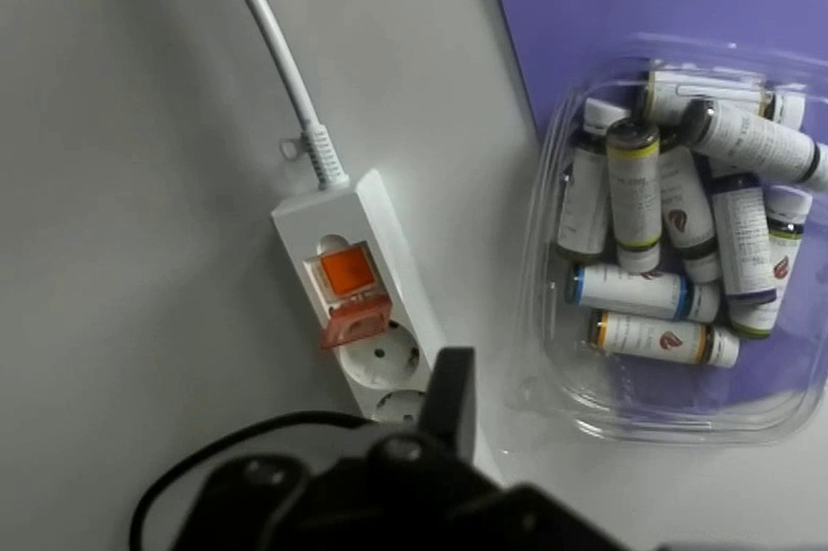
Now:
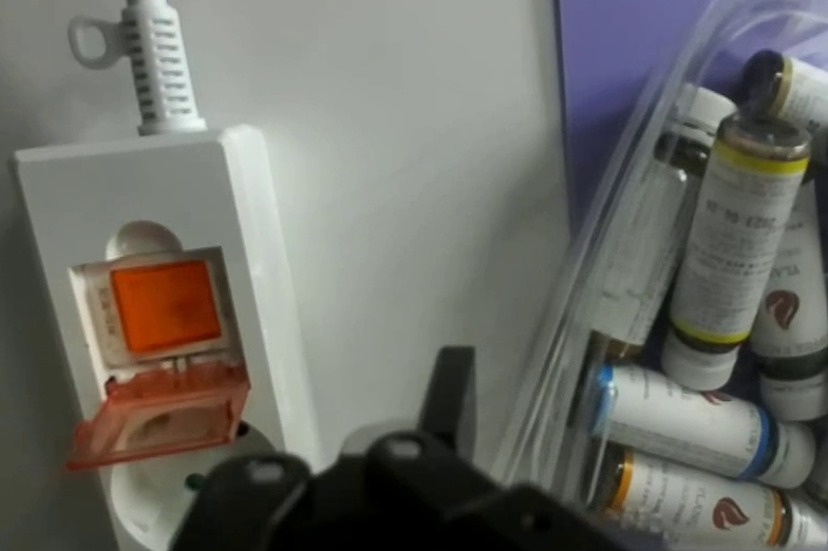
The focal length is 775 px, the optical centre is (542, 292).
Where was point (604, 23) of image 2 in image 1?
[548, 71]
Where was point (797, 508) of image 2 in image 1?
[718, 333]
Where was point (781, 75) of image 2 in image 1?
[647, 88]
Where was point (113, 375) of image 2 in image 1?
[331, 306]
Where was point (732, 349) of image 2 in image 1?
[652, 247]
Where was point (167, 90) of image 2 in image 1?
[327, 166]
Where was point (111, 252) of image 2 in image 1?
[319, 250]
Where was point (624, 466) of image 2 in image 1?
[602, 322]
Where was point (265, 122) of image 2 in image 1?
[382, 163]
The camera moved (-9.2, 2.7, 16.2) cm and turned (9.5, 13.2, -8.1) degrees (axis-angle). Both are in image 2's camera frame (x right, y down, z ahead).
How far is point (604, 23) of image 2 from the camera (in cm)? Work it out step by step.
In image 1: (548, 71)
Lens distortion: small
With the camera's turn undone = (548, 71) rotated by (-9.5, -13.2, 8.1) degrees = (392, 192)
Disparity in x = 392 - 604 = -212 px
Pixels from centre = 392 - 542 = -150 px
Depth = (focal length * move right - pixels from centre * move ahead) / disparity = (775 * (-9.2) - (-150) * 16.2) / (-212) = (-7130 - (-2430)) / (-212) = -4700 / (-212) = 22.2 cm
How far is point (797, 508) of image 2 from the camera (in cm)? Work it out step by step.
In image 1: (718, 333)
Lens distortion: small
With the camera's turn undone = (718, 333) rotated by (-9.5, -13.2, 8.1) degrees = (522, 474)
Disparity in x = 522 - 797 = -275 px
Pixels from centre = 522 - 542 = -20 px
Depth = (focal length * move right - pixels from centre * move ahead) / disparity = (775 * (-9.2) - (-20) * 16.2) / (-275) = (-7130 - (-324)) / (-275) = -6806 / (-275) = 24.7 cm
